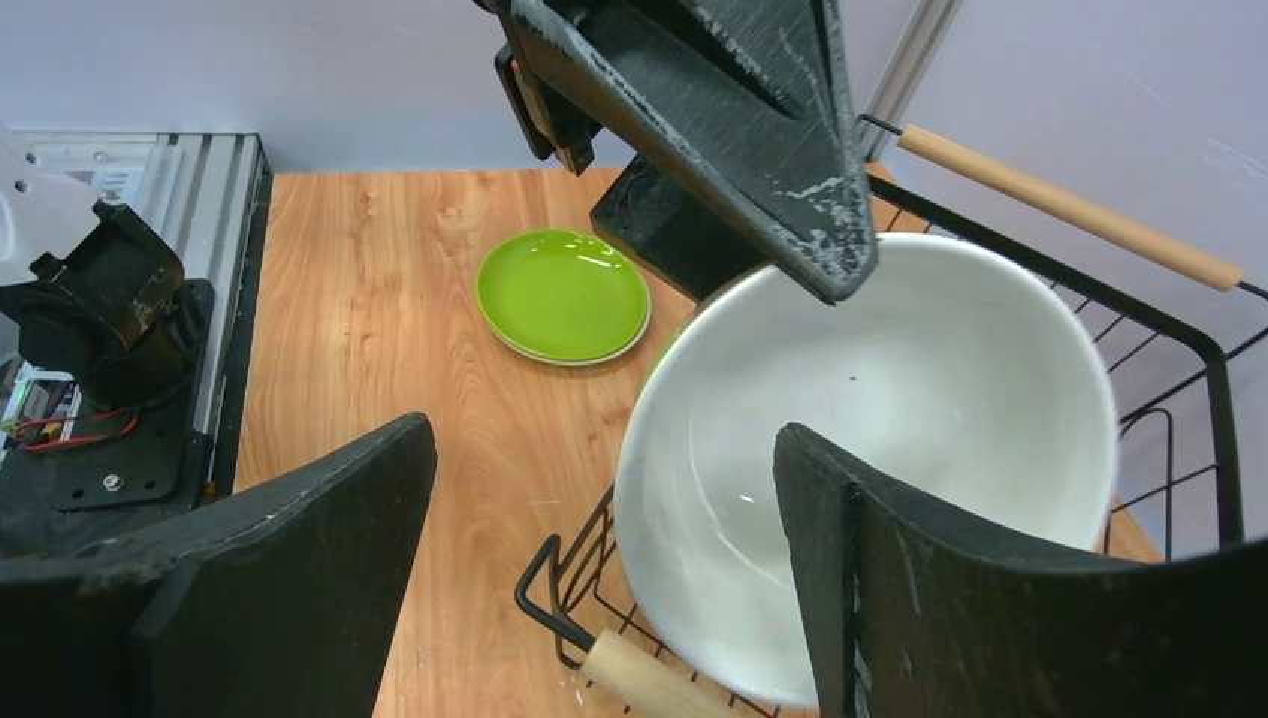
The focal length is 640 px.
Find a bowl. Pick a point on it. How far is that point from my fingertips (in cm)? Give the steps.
Where the fingertips would meet: pixel (601, 433), depth ≈ 14.9 cm
Bowl: pixel (939, 373), depth ≈ 16.3 cm
Ahead = object depth - fingertip depth = 16.3 - 14.9 = 1.4 cm
Right of the fingertips ≈ 8.5 cm
Down from the fingertips ≈ -1.3 cm
Distance = √(ahead² + right² + down²) = √(1.4² + 8.5² + (-1.3)²) = 8.7 cm
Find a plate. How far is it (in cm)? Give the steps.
Position in the image: (561, 287)
Opposite edges: (477, 297), (649, 297)
Apparent size = 649 - 477 = 172 px
Actual size ≈ 15.2 cm
Distance from the camera = focal length × actual size / apparent size = 640 × 15.2 / 172 = 56.6 cm
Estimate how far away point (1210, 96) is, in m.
0.480
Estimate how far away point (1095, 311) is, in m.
0.539
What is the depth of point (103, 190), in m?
0.583
